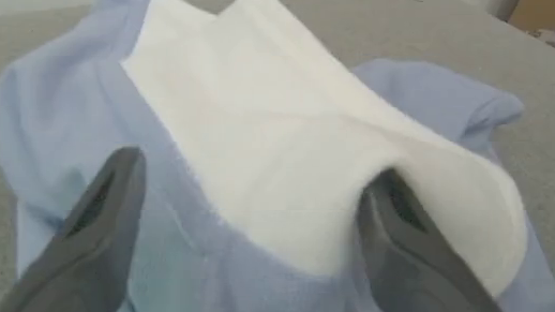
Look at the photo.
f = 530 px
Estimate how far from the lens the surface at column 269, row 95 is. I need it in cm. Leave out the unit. 14.6
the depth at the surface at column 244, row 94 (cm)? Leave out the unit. 14.8
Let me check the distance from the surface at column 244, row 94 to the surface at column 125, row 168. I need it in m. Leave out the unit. 0.059
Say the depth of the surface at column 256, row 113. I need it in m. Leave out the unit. 0.139
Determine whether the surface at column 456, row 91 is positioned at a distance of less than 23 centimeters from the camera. No
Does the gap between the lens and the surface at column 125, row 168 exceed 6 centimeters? Yes
